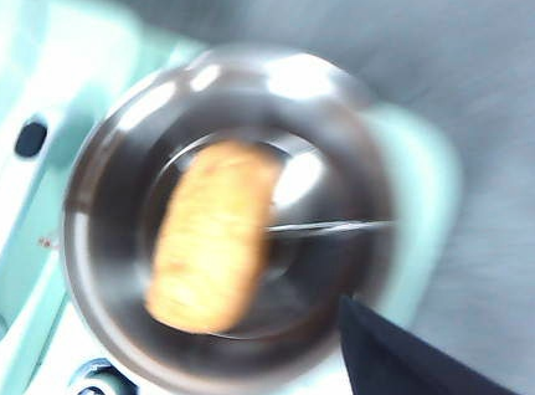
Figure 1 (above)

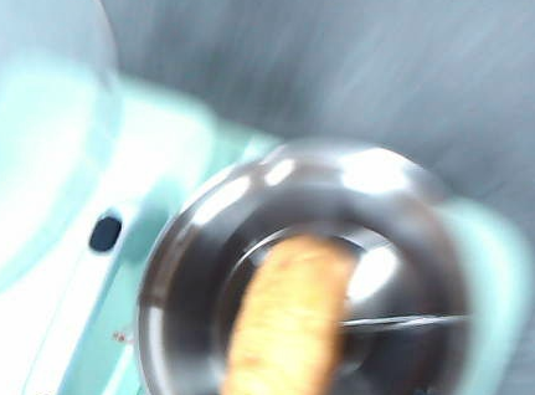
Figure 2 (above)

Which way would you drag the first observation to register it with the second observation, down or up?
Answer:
down
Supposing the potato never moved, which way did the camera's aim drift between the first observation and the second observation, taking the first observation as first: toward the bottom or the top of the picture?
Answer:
the top
